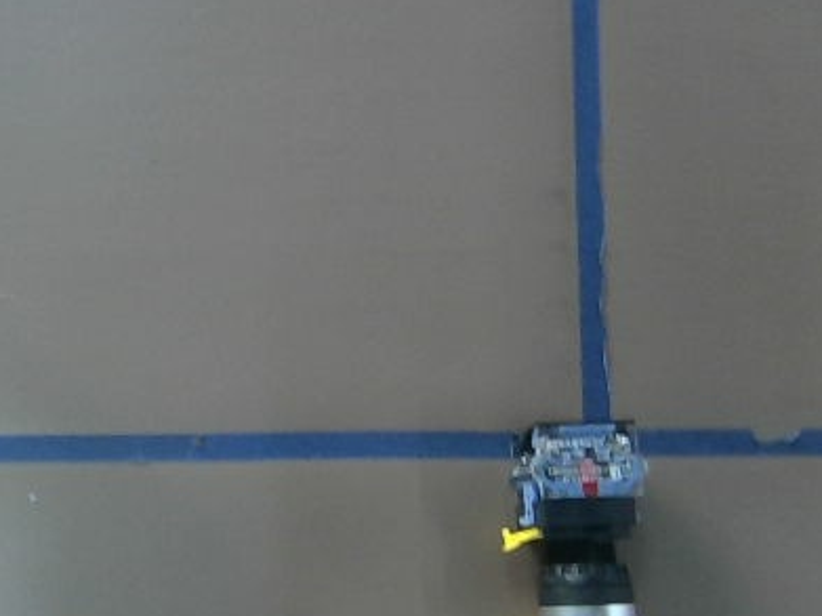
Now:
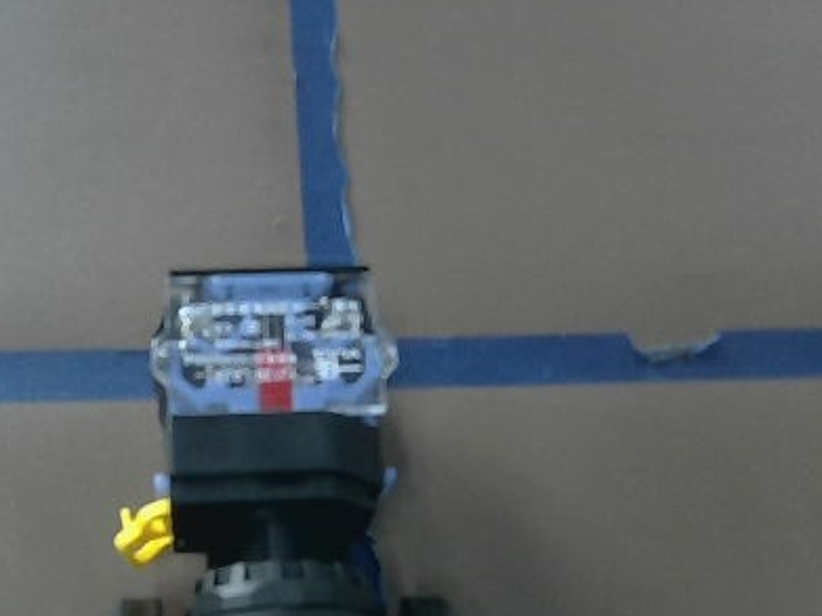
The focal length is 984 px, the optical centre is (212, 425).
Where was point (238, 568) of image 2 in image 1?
[574, 566]
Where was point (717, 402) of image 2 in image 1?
[795, 469]
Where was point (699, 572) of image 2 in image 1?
[774, 557]
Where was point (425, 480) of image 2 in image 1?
[642, 507]
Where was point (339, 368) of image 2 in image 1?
[621, 473]
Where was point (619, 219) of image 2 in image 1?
[754, 362]
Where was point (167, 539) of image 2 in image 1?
[528, 545]
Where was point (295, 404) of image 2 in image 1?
[600, 492]
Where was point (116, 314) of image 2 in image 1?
[483, 414]
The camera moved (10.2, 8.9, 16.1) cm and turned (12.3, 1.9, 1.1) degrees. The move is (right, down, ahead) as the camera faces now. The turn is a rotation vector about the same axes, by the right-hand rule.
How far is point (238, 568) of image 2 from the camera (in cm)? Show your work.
In image 1: (574, 566)
Lens distortion: small
Without the rotation = (574, 566) rotated by (-12.3, -1.9, -1.1) degrees = (561, 782)
Shift in x = 561 - 238 = 323 px
Pixels from centre = 561 - 212 = 349 px
Depth = (focal length * move right - pixels from centre * move ahead) / shift = (984 * 10.2 - 349 * 16.1) / 323 = (10036.8 - 5618.9) / 323 = 4417.9 / 323 = 13.7 cm
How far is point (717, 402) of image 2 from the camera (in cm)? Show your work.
In image 1: (795, 469)
Lens distortion: small
Without the rotation = (795, 469) rotated by (-12.3, -1.9, -1.1) degrees = (772, 672)
Shift in y = 672 - 402 = 270 px
Pixels from centre = 672 - 425 = 247 px
Depth = (focal length * move down - pixels from centre * move ahead) / shift = (984 * 8.9 - 247 * 16.1) / 270 = (8757.6 - 3976.7) / 270 = 4780.9 / 270 = 17.7 cm
